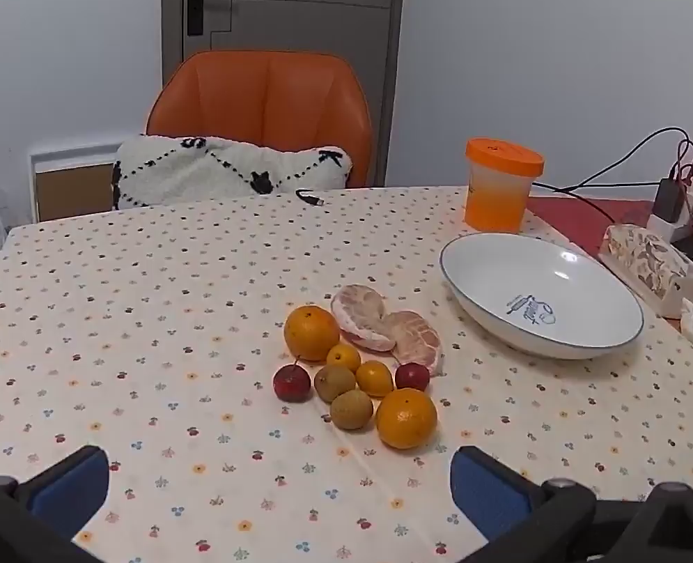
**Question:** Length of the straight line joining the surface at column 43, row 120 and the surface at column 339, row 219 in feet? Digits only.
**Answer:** 4.7

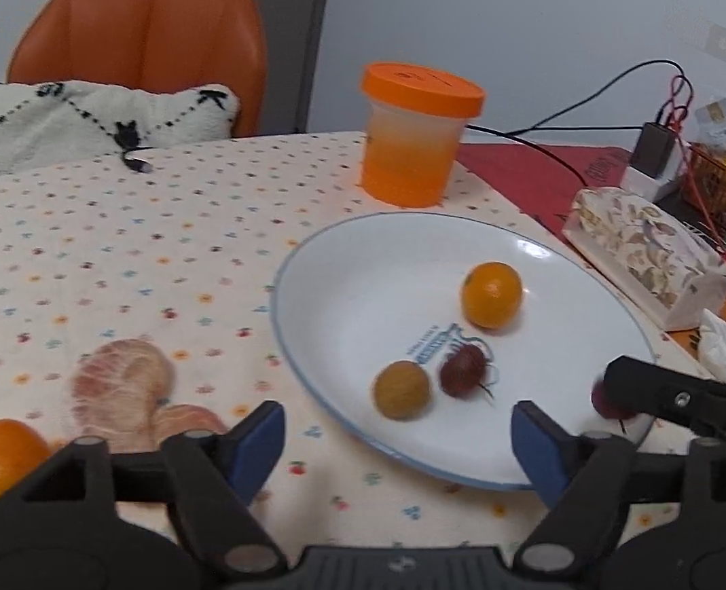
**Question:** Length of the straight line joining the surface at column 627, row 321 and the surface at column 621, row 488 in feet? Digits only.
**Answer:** 0.8

